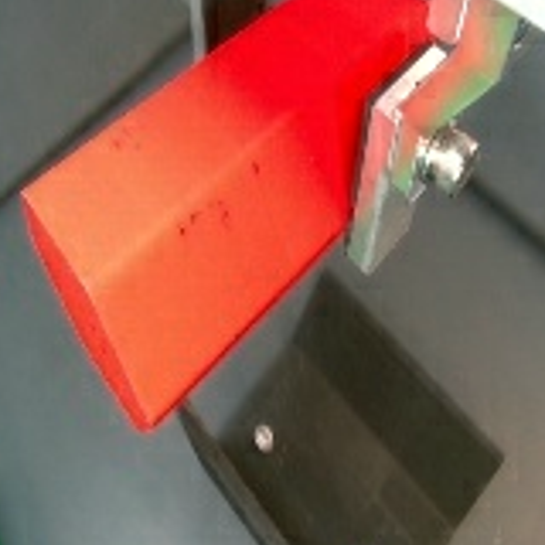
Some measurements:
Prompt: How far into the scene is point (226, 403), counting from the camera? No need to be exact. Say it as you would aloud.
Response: Thirty-two centimetres.

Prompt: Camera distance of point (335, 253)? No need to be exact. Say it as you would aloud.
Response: Thirty-five centimetres.

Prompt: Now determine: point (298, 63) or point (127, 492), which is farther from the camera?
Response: Point (127, 492).

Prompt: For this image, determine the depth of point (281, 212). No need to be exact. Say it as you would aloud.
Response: Thirteen centimetres.

